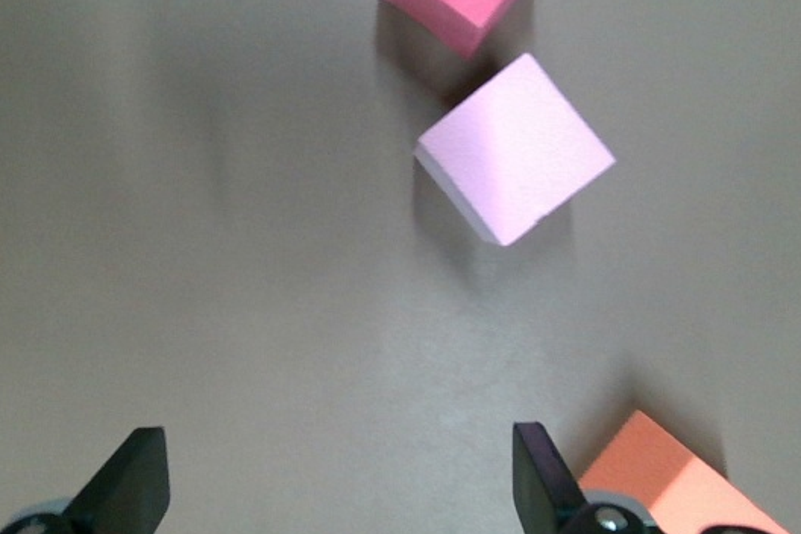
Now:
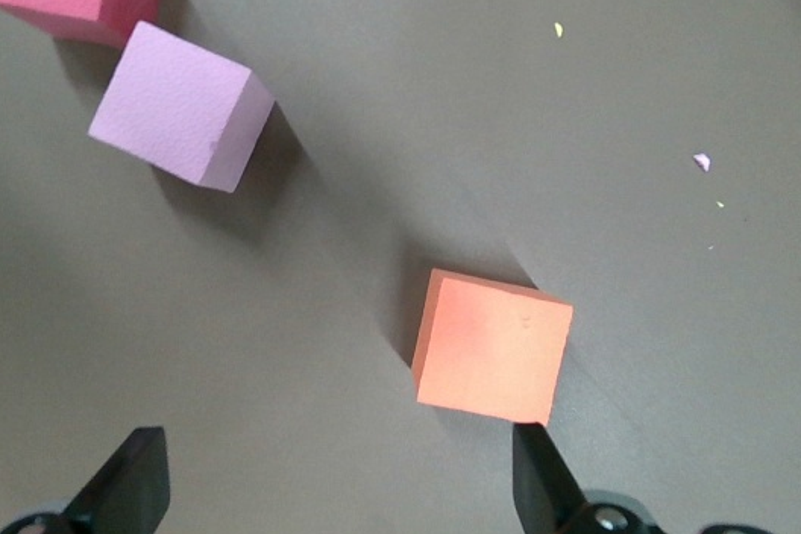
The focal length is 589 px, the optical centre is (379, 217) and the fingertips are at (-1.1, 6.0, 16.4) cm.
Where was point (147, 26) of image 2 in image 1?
[532, 62]
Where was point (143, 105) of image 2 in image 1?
[490, 140]
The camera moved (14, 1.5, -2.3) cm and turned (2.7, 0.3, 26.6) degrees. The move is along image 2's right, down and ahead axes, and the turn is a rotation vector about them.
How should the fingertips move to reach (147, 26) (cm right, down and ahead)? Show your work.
Match in image 1: (532, 62)
Lens distortion: small
With the camera's turn undone = (532, 62) rotated by (-2.7, -0.3, -26.6) degrees = (449, 40)
Shift in x = 449 - 147 = 302 px
Pixels from centre = 449 - 379 = 70 px
Depth = (focal length * move right - pixels from centre * move ahead) / shift = (589 * 14 - 70 * (-2.3)) / 302 = (8246 - (-161)) / 302 = 8407 / 302 = 27.8 cm
Right of the camera = (x - centre x) * depth / focal length = (147 - 379) * 27.8 / 589 = -11.0 cm
Down from the camera = (y - centre y) * depth / focal length = (26 - 217) * 27.8 / 589 = -9.0 cm
Offset = (right, down, depth) - fingertips = (-11.0, -9.0, 27.8) - (-1.1, 6.0, 16.4) = (-9.9, -15.0, 11.4) cm
Would the fingertips close on that exact spot? no
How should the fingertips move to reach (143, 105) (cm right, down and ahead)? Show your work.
Match in image 1: (490, 140)
Lens distortion: small
With the camera's turn undone = (490, 140) rotated by (-2.7, -0.3, -26.6) degrees = (447, 127)
Shift in x = 447 - 143 = 304 px
Pixels from centre = 447 - 379 = 68 px
Depth = (focal length * move right - pixels from centre * move ahead) / shift = (589 * 14 - 68 * (-2.3)) / 304 = (8246 - (-156.4)) / 304 = 8402.4 / 304 = 27.6 cm
Right of the camera = (x - centre x) * depth / focal length = (143 - 379) * 27.6 / 589 = -11.1 cm
Down from the camera = (y - centre y) * depth / focal length = (105 - 217) * 27.6 / 589 = -5.2 cm
Offset = (right, down, depth) - fingertips = (-11.1, -5.2, 27.6) - (-1.1, 6.0, 16.4) = (-10.0, -11.2, 11.2) cm
Would the fingertips close on that exact spot? no
